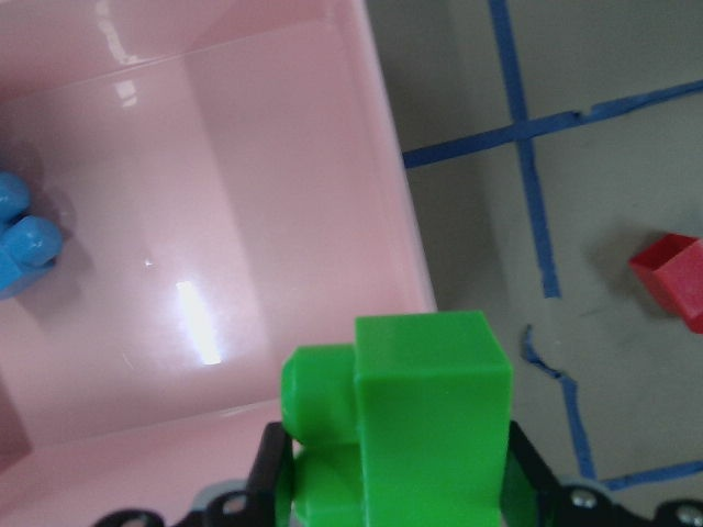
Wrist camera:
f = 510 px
how far away is the spot at [181, 148] from the camera in this shot
Options: 21.1 cm | 14.5 cm | 30.8 cm
30.8 cm
Give me the range from the camera to the spot at [656, 304].
Options: 14.8 cm | 31.7 cm | 6.9 cm
31.7 cm
How far away from the viewer does the spot at [495, 176] sit?
Options: 70.1 cm | 46.4 cm | 30.7 cm | 20.3 cm
30.7 cm
how far away is the spot at [566, 118] from the camera in this shot
Options: 70.8 cm | 46.1 cm | 30.0 cm
30.0 cm
How far into the scene is the spot at [508, 90], counting from the camera?
Options: 18.2 cm | 29.8 cm
29.8 cm
